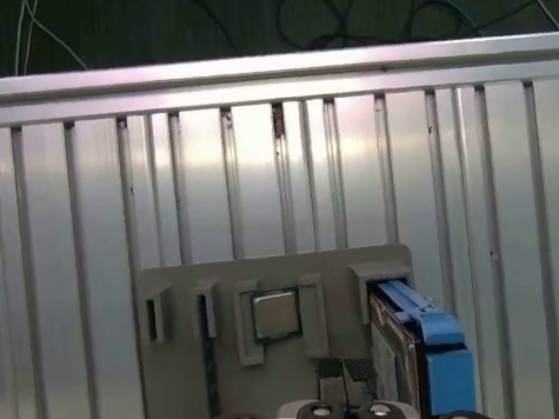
Find the distance between the surface at [104, 171] and the surface at [194, 137]. Report lengths in mm.

74

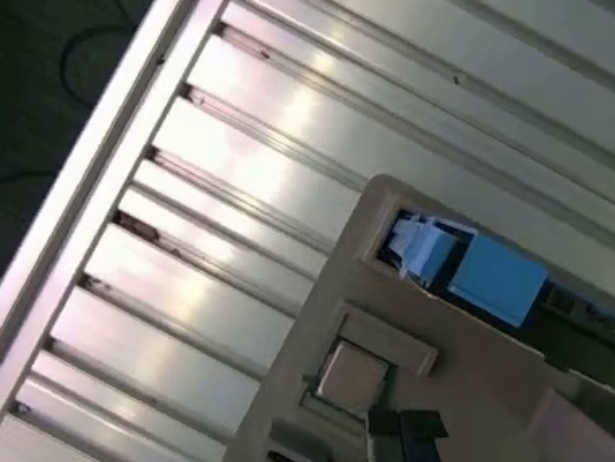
Find the distance between the surface at [201, 60] and the surface at [455, 21]. Report lengths in mm.

145

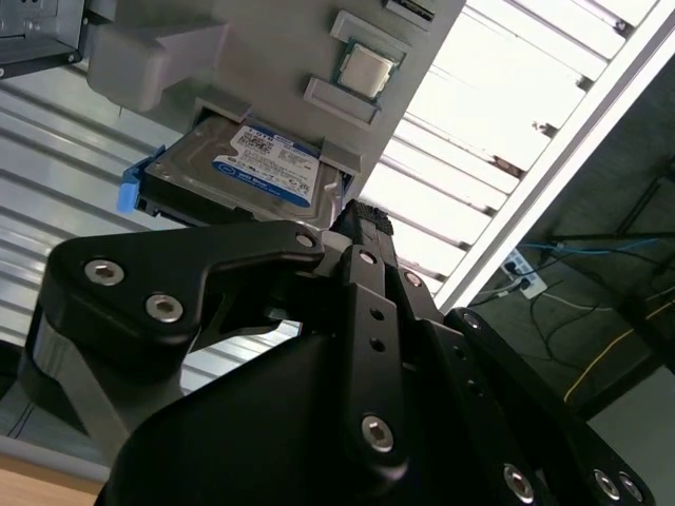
Find the distance between the surface at [65, 346] and the surface at [394, 446]. Report lengths in mm.

59

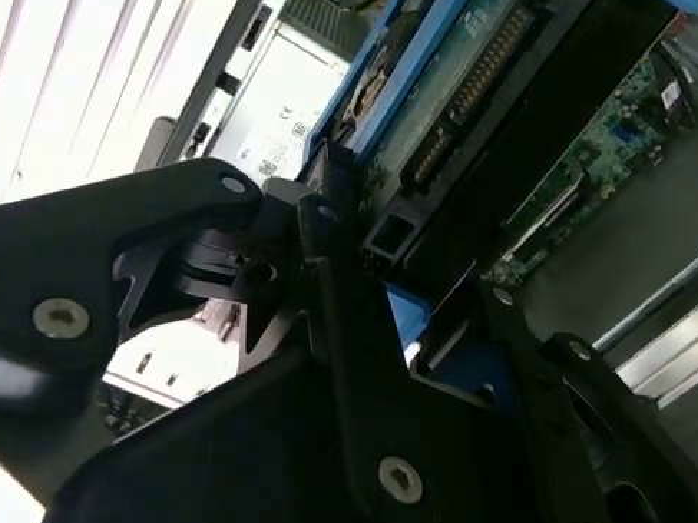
Find the distance between the surface at [684, 20] and the surface at [169, 486]. Report lengths in mm.

444

